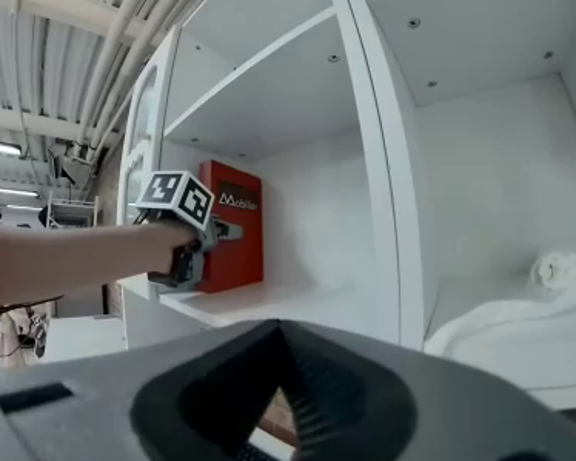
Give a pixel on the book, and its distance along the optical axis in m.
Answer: <241, 261>, 0.485m
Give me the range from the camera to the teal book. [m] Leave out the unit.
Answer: Not in the image
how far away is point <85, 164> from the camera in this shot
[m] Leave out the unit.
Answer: 2.418
